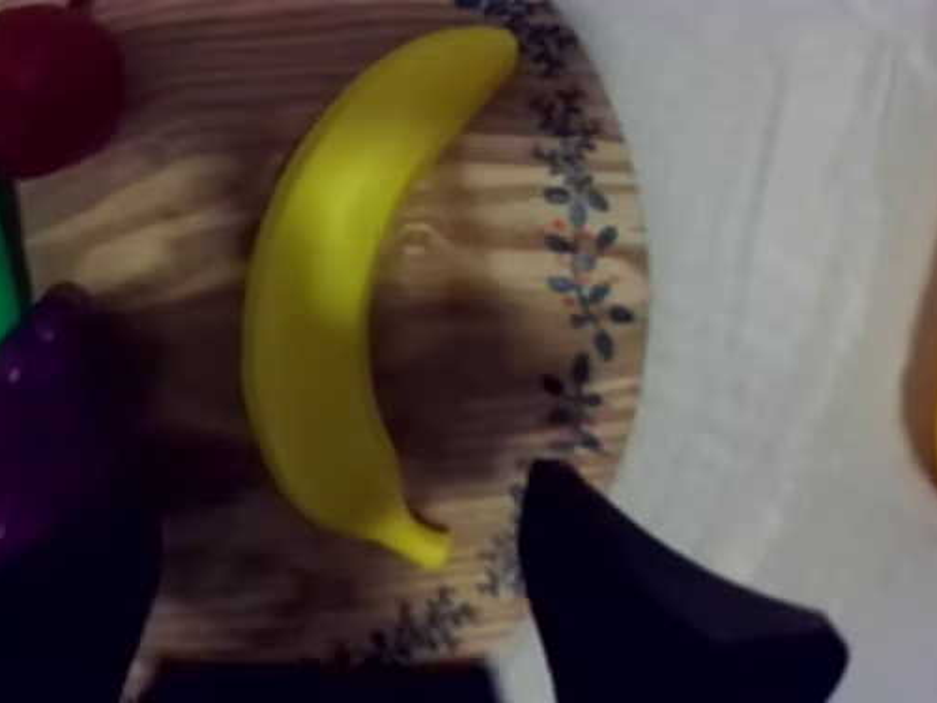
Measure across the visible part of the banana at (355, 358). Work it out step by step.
Physical size: about 12.5 cm
Edges: (332, 530), (399, 46)
Size in pixels = sqrt((399 - 332)^2 + (530 - 46)^2) = 489 px
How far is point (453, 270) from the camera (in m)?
0.202
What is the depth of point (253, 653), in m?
0.216
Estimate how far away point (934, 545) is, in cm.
24.3
